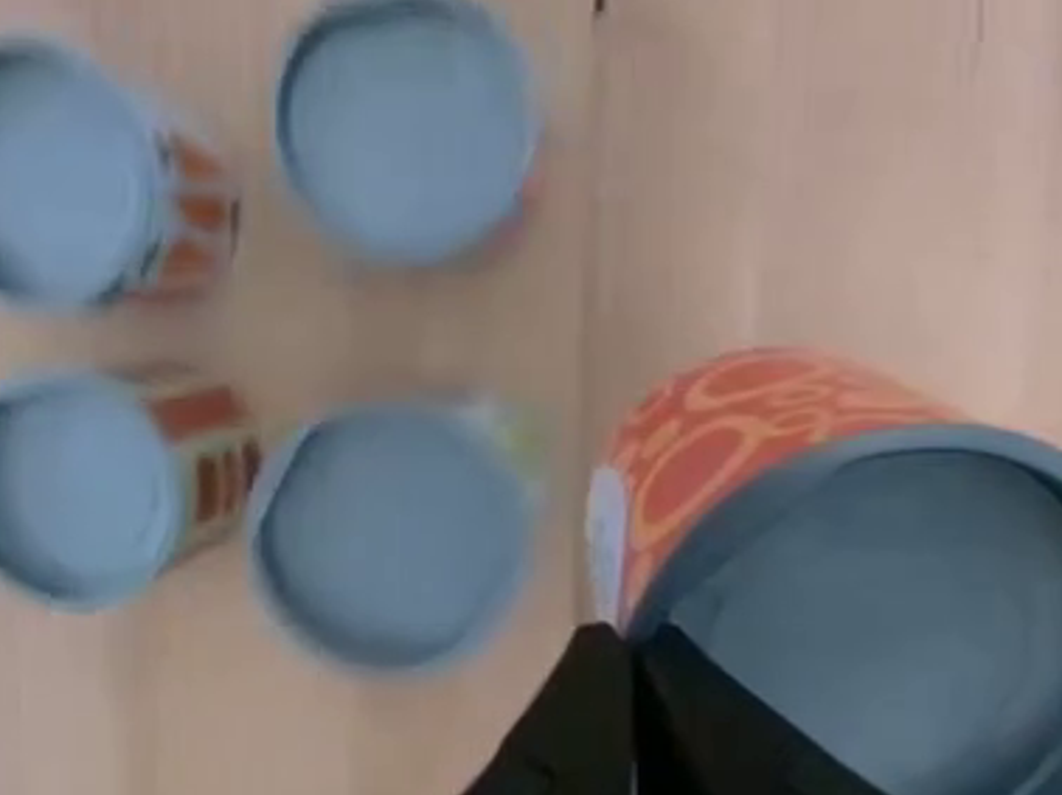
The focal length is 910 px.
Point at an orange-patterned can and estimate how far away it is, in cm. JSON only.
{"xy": [105, 459], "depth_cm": 23.6}
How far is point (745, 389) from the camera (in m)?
0.118
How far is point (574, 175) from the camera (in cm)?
27.0
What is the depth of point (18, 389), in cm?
23.1
